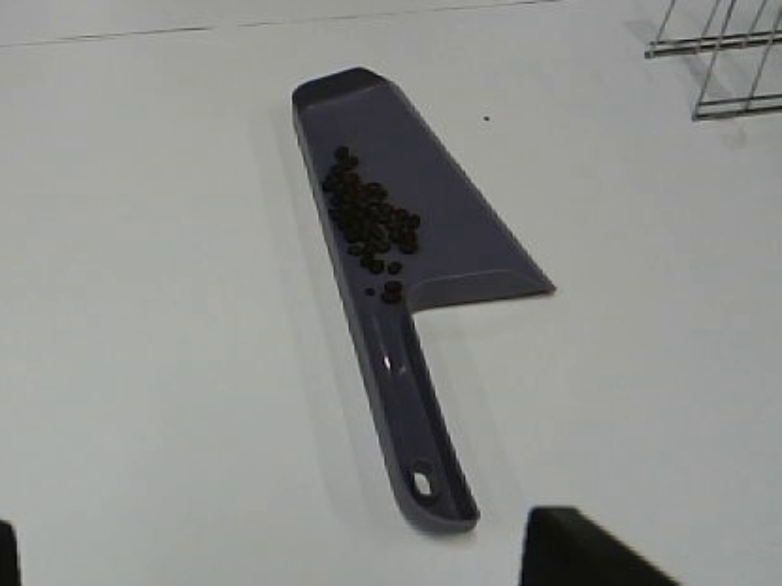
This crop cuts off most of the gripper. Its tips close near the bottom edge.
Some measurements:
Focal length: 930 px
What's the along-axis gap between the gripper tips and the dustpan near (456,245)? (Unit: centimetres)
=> Estimated 41.3cm.
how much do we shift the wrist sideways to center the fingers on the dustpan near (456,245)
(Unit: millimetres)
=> Maybe 116mm to the right.
